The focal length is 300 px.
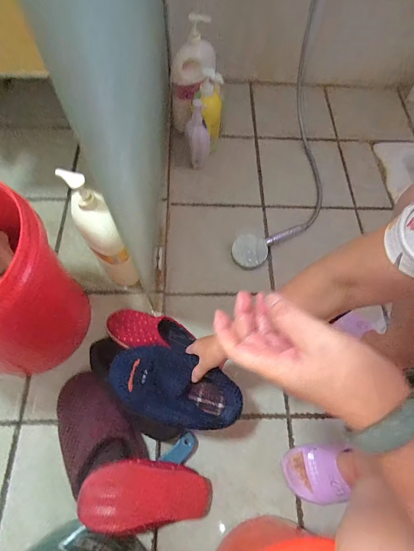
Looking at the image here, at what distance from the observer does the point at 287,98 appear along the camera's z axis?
1053 millimetres

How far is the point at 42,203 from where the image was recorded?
0.87 m

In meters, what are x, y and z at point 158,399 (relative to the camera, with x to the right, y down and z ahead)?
(-0.091, 0.233, 0.566)

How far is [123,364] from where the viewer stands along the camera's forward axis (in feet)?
1.97

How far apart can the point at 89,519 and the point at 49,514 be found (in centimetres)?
14.5

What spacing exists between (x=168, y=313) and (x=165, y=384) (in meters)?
0.22

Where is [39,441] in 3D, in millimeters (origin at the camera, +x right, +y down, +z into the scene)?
(-354, 351, 633)

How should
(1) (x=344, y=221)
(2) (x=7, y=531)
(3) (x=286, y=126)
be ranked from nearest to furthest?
1. (2) (x=7, y=531)
2. (1) (x=344, y=221)
3. (3) (x=286, y=126)

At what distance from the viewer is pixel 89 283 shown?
78.4 cm

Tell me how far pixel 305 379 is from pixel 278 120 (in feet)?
3.76

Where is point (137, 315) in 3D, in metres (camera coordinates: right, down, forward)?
(-0.163, 0.095, 0.708)

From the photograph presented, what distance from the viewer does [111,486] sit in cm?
52.2

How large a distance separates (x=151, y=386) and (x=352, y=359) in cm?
46.5

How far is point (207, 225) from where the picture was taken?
910 millimetres

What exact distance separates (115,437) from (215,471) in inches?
8.94

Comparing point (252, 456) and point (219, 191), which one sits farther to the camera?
point (219, 191)

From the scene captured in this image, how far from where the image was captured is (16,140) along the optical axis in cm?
100.5

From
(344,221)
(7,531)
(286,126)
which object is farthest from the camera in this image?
(286,126)

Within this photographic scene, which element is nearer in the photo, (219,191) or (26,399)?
(26,399)

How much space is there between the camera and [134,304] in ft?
2.47

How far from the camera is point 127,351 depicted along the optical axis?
0.61 meters

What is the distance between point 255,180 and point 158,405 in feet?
2.59

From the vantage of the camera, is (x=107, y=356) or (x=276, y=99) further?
(x=276, y=99)
